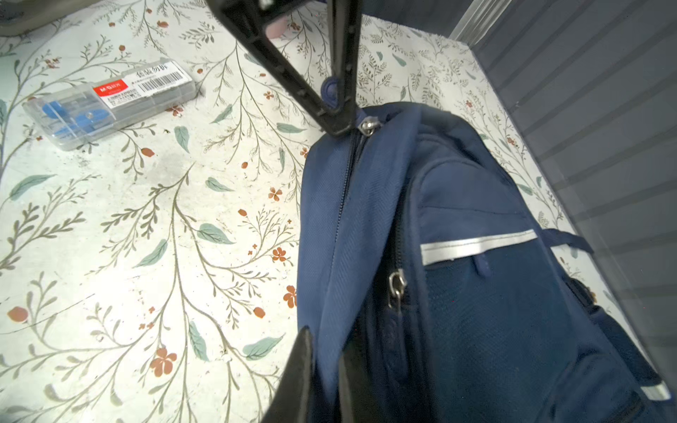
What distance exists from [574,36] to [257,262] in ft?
1.954

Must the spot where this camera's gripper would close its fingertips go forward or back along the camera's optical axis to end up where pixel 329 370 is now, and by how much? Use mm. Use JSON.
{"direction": "back", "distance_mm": 17}

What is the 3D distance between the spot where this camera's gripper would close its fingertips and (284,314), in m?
0.112

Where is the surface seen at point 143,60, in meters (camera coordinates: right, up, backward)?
(-0.199, 0.148, -0.259)

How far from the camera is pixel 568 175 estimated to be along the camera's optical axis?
40.3 cm

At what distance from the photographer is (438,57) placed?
0.463 meters

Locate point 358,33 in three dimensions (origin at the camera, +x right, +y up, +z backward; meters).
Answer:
(0.015, 0.074, -0.109)

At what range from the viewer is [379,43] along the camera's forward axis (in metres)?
0.419

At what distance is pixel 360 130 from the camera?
0.482 ft

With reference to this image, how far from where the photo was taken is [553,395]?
0.577 ft

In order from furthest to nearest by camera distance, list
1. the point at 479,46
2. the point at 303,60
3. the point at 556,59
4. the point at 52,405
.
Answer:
the point at 479,46 → the point at 556,59 → the point at 303,60 → the point at 52,405

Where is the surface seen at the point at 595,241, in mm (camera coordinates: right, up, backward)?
(422, -52, -373)

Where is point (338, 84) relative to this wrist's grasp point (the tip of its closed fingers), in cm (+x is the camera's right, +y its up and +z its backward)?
(0.7, 10.9, -2.9)

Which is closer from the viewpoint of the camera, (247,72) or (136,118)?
(136,118)

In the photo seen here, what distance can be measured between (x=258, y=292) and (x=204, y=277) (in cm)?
4.3

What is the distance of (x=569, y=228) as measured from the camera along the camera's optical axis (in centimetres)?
35.9

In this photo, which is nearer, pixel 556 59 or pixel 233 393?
pixel 233 393

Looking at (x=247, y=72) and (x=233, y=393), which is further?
(x=247, y=72)

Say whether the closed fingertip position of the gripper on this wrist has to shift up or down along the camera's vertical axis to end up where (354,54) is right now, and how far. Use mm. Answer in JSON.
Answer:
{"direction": "up", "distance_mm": 119}

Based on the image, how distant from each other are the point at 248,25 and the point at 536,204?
442 mm

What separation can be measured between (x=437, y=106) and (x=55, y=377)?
49.5 centimetres

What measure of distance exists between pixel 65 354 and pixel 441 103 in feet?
1.648

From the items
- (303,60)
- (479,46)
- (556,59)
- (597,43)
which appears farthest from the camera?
(479,46)

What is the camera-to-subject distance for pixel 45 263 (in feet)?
0.540

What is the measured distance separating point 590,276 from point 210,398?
475 mm

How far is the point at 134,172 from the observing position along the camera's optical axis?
0.207 meters

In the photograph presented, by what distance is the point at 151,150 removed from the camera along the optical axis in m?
0.220
